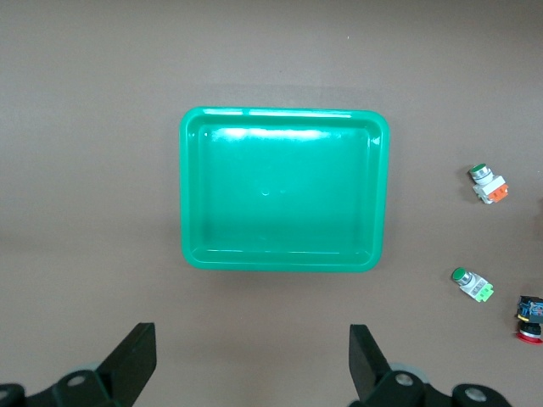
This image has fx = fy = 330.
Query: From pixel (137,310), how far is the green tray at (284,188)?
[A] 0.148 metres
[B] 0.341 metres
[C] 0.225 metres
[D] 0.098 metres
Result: B
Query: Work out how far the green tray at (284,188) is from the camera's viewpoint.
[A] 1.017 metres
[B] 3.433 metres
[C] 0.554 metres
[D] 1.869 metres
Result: C
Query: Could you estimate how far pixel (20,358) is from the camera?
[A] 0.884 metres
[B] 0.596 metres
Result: B
